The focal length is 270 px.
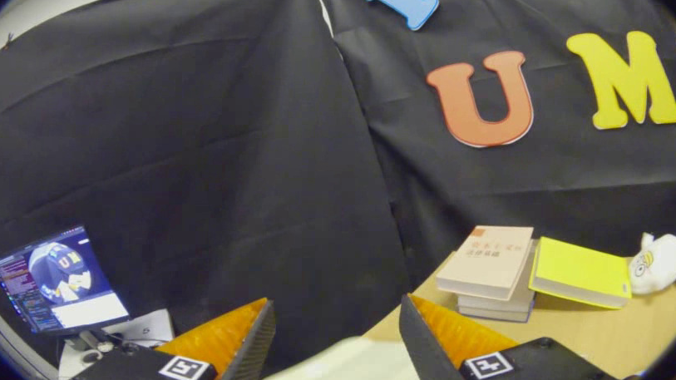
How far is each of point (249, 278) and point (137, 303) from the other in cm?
42.2

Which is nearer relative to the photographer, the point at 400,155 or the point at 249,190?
the point at 249,190

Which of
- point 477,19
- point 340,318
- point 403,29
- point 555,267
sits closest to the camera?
point 555,267

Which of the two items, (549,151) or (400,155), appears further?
(400,155)

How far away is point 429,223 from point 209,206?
753 millimetres

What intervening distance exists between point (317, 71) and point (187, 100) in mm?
463

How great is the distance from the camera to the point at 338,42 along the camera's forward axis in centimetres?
91.8

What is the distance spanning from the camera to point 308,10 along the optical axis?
33.71 inches

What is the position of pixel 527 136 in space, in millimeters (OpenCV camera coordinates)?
(550, -177, 618)

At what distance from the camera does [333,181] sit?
90.0cm

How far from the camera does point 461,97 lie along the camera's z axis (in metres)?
0.730

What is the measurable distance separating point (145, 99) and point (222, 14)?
457 millimetres

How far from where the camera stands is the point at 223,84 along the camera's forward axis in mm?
732

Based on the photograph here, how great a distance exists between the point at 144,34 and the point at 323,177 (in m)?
0.898

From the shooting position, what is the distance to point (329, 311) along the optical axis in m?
0.892

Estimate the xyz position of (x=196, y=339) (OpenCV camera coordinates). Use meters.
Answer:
(-0.063, 0.077, 0.089)

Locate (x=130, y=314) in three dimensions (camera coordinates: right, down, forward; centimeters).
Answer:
(-69.7, 48.0, 58.6)

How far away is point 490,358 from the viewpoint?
0.063 metres

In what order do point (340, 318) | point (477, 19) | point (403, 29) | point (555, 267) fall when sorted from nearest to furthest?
point (555, 267), point (477, 19), point (403, 29), point (340, 318)

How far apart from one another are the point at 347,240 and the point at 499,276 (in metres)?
0.575

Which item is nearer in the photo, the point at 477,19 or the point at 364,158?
the point at 477,19

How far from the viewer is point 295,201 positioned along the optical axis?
0.845m

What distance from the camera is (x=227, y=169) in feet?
2.466
